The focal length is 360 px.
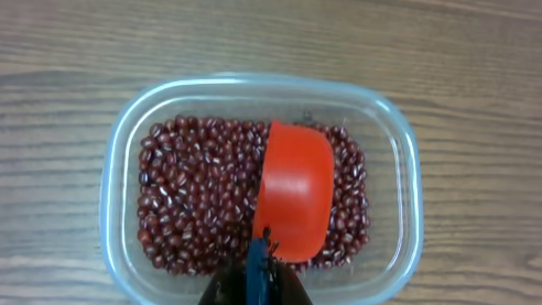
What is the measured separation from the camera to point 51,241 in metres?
0.216

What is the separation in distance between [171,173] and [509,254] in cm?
26.2

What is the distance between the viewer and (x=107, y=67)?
0.239 m

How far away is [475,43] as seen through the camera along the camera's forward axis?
300 mm

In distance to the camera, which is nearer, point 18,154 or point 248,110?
point 248,110

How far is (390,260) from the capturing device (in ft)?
0.620

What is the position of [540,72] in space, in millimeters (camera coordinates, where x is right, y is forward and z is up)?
(233, 309, 70)

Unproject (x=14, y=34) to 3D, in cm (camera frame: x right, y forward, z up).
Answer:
(-16.8, 23.0, 7.7)

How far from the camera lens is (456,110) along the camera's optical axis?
0.287 metres

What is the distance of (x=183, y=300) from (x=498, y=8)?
1.118ft

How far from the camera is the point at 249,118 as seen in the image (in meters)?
0.210

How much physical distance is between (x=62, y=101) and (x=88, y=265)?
0.348 ft

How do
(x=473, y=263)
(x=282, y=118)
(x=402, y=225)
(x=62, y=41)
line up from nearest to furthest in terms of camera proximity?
(x=402, y=225), (x=282, y=118), (x=62, y=41), (x=473, y=263)

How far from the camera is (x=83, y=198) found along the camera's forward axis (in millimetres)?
223

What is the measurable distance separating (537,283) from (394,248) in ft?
0.570

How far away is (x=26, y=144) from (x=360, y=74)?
235mm

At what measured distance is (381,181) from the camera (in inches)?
8.28

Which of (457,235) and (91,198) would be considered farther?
(457,235)

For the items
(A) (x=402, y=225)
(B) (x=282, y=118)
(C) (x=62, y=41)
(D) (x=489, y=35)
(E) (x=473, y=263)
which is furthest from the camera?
(D) (x=489, y=35)

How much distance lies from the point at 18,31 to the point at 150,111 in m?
0.136

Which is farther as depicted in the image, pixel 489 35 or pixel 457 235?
pixel 489 35

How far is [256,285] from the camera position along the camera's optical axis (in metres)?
0.078

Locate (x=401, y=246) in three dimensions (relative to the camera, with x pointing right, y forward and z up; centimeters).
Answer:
(6.8, 18.7, -4.9)
